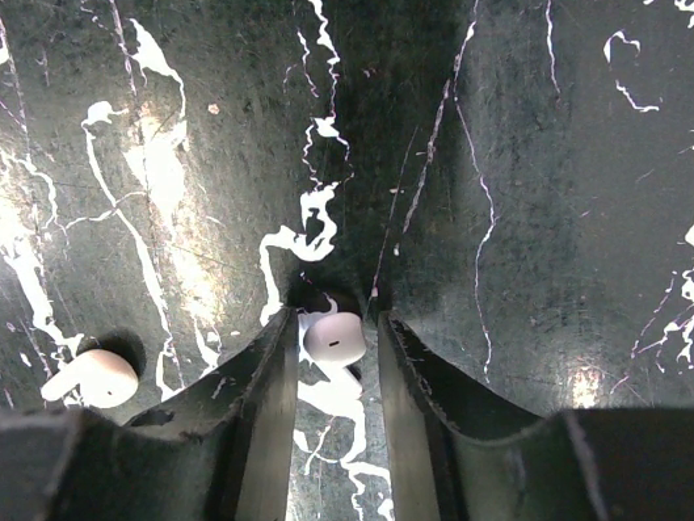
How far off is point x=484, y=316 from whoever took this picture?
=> Depth: 0.153 meters.
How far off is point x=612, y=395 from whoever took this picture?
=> Depth: 0.167 meters.
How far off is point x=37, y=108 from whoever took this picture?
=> Depth: 0.125 meters.
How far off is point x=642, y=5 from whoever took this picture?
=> Depth: 0.117 meters.
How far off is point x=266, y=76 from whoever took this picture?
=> Depth: 0.123 meters.
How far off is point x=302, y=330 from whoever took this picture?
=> Depth: 0.154 meters.
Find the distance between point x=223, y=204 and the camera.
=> Somewhere near 0.137 meters.
